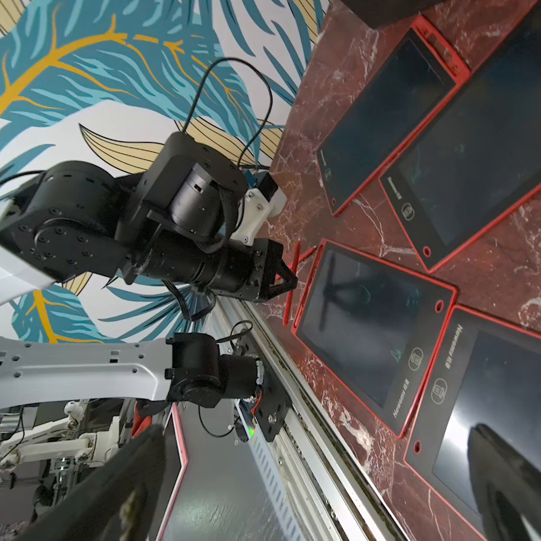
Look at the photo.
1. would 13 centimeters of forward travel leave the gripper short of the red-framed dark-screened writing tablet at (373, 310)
yes
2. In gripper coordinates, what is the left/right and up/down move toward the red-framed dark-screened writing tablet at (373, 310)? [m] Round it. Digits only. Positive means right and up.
[0.07, -0.11]
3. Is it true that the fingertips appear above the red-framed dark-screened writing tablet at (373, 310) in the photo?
no
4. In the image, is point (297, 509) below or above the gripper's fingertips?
below
